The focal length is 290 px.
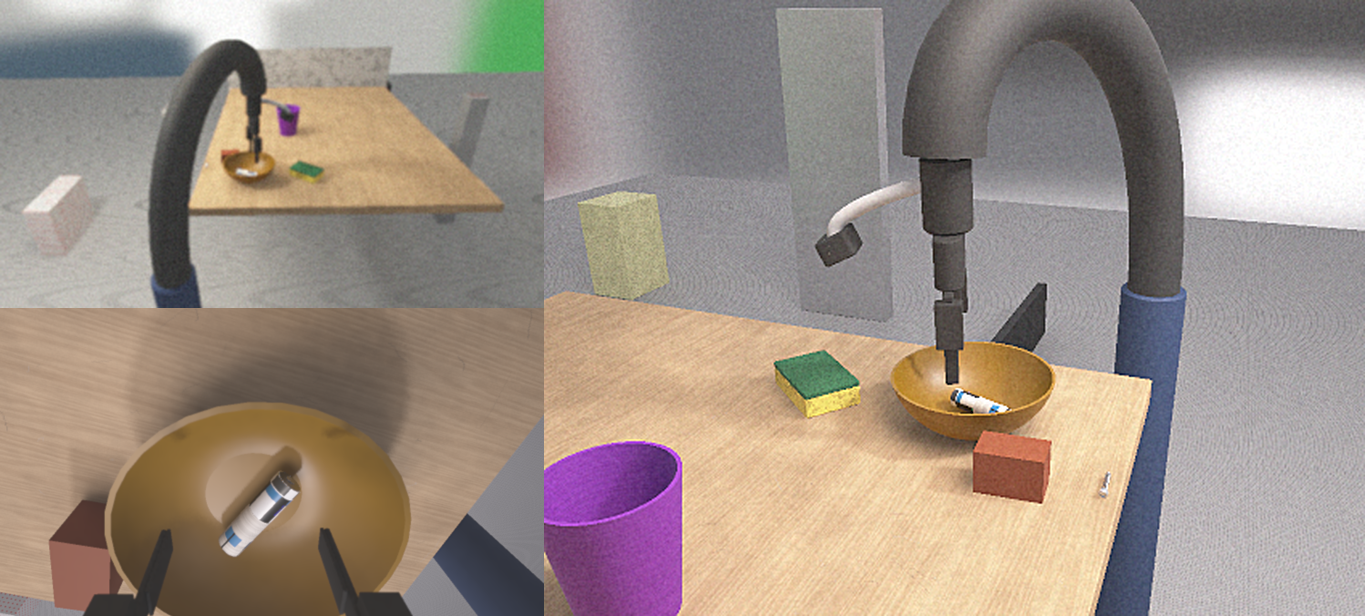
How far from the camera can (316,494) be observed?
0.202m

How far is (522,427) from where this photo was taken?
0.198 m

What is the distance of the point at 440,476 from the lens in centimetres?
21.1

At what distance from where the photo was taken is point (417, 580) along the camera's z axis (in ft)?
5.200

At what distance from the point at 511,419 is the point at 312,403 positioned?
0.404 feet

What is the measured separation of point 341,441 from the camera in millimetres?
156

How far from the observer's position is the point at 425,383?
17.8cm

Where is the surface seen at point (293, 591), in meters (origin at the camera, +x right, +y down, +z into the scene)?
(0.013, 0.089, 0.210)

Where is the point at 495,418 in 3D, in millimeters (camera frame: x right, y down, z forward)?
(135, -27, 194)

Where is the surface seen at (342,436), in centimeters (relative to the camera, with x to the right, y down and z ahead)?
(3.4, -1.3, 15.0)

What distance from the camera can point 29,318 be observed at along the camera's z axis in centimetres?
13.8

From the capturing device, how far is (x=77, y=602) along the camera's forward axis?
18.4 centimetres

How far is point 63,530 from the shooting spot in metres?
0.167
